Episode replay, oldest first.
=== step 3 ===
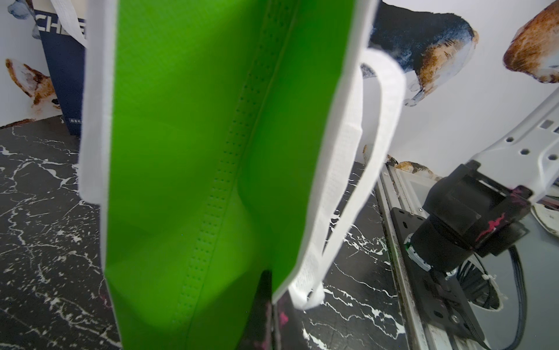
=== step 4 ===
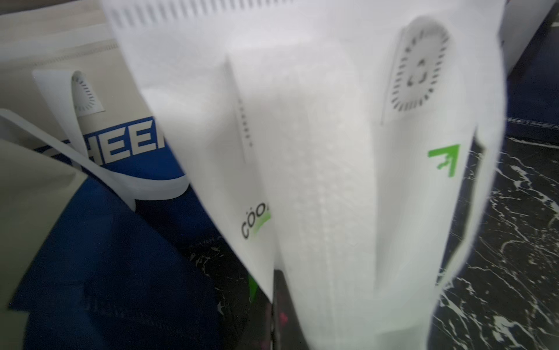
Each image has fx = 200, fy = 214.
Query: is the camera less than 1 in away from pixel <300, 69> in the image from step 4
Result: No.
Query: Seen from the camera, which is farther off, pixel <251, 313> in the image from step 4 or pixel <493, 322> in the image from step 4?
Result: pixel <493, 322> in the image from step 4
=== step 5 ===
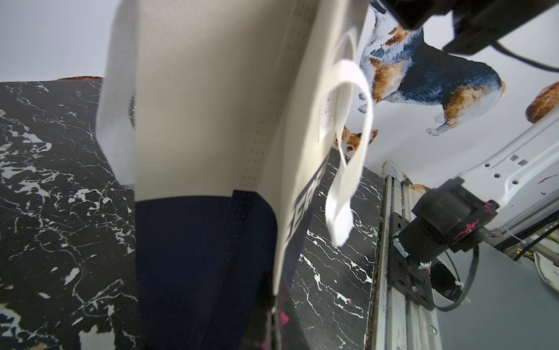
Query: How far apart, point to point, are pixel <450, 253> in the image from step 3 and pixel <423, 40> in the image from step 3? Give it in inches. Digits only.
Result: 15.9
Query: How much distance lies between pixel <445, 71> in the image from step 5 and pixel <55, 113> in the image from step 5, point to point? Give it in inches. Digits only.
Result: 32.6
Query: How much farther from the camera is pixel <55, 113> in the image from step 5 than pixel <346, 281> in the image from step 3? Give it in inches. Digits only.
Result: 2.8
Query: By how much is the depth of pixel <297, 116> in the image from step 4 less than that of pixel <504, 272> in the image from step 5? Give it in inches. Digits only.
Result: 15.8
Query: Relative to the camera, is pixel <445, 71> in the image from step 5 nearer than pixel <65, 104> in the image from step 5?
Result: No.
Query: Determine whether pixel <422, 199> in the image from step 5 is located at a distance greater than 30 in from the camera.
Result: No.
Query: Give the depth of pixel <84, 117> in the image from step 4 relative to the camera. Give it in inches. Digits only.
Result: 6.3
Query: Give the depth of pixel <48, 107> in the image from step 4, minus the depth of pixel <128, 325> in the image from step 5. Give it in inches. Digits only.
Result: -1.2
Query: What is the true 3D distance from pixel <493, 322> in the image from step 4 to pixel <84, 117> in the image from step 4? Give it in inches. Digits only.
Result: 16.3
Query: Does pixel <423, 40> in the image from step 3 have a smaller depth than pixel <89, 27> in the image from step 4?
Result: No.
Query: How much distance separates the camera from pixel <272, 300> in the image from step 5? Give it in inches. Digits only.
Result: 2.8
